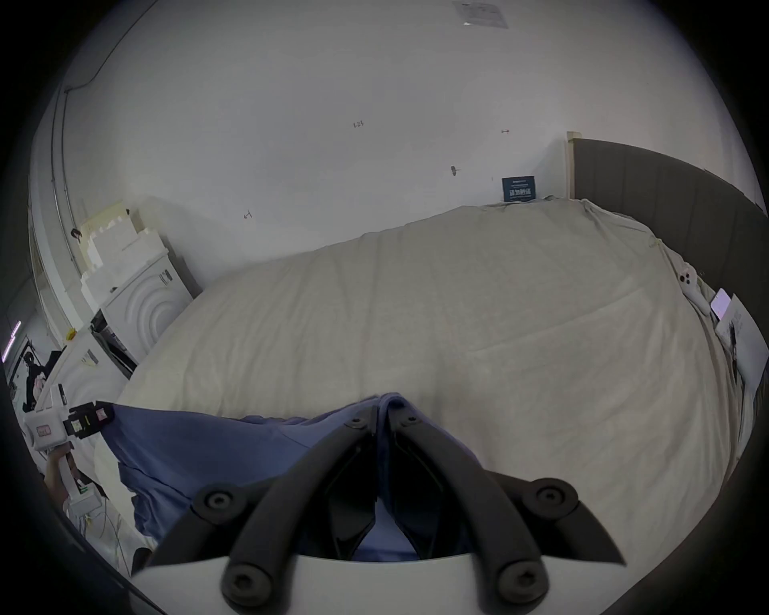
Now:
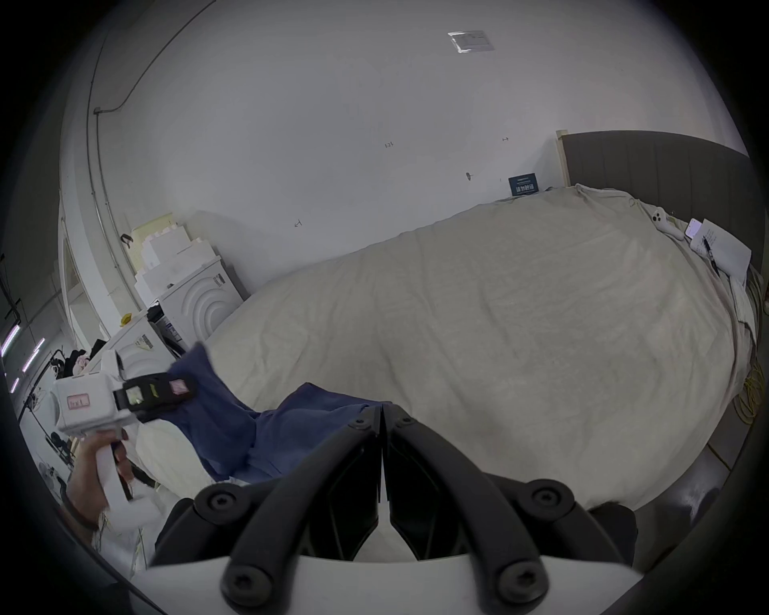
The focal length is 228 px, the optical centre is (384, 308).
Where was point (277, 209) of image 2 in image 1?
[226, 198]
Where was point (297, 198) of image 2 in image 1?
[247, 186]
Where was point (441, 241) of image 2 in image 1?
[405, 262]
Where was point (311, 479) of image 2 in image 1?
on the gripper
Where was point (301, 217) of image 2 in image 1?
[251, 208]
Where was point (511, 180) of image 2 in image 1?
[504, 181]
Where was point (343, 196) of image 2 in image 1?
[298, 185]
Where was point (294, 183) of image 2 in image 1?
[244, 167]
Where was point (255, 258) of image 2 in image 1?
[205, 252]
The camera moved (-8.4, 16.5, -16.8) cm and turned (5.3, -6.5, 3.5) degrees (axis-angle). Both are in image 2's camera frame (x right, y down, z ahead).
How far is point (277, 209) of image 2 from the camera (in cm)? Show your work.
In image 1: (226, 198)
Lens distortion: too large to triangulate
Depth ≈ 117.7 cm
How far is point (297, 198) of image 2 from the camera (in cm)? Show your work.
In image 1: (247, 186)
Lens distortion: too large to triangulate
Depth ≈ 114.2 cm
